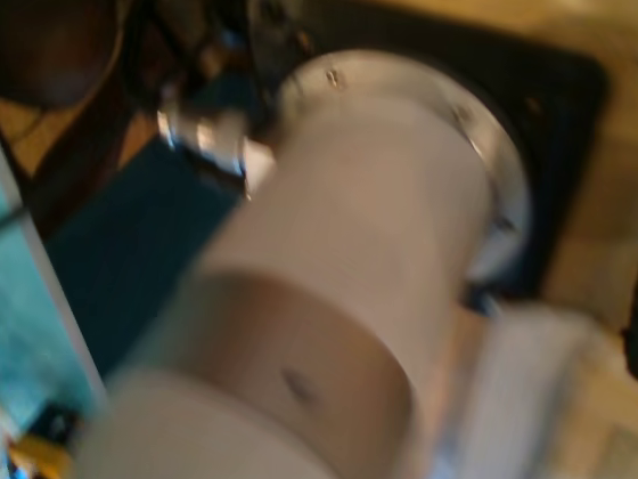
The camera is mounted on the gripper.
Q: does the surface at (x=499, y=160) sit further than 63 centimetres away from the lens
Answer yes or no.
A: No.
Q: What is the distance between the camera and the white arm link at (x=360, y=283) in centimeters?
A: 21 centimetres.
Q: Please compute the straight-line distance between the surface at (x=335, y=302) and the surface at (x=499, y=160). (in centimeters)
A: 11 centimetres.
